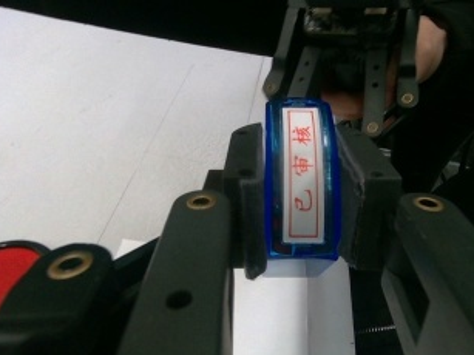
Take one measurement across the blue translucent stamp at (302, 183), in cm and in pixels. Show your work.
True size ≈ 5.1 cm
Opposite edges: (302, 99), (302, 256)
Size in the image = 256 − 99 = 157 px
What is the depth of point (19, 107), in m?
0.35
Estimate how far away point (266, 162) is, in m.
0.10
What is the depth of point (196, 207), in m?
0.08
